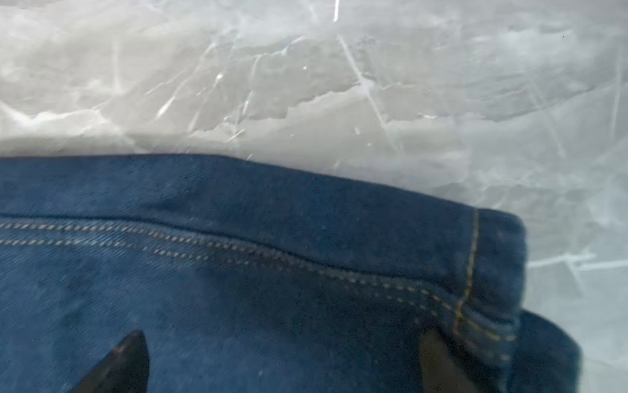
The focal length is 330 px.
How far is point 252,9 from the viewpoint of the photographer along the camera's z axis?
0.440 ft

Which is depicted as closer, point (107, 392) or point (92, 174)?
point (107, 392)

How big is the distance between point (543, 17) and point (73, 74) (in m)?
0.203

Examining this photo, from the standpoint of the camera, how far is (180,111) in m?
0.138

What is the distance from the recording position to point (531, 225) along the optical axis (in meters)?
0.129

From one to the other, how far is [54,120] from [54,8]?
0.053 metres

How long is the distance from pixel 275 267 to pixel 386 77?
0.277 ft

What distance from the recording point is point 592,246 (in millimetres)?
128

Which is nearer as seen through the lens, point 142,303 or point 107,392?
point 107,392

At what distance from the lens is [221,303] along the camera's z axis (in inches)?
5.30

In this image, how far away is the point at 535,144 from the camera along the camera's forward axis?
12.8cm

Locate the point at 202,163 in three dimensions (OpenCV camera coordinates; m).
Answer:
(-0.048, -0.013, 0.134)

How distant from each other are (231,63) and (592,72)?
0.455 ft

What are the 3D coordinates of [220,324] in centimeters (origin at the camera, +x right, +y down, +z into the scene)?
(-3.9, 4.8, 13.5)

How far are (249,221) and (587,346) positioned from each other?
12.7cm

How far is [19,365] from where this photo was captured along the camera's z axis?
0.446 feet

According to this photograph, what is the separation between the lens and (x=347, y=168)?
13.3cm

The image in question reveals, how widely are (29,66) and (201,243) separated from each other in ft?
0.400

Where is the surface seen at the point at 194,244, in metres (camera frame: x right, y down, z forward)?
(-0.050, 0.018, 0.134)

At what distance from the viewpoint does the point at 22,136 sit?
14.4 cm

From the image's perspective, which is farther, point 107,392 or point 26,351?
point 26,351
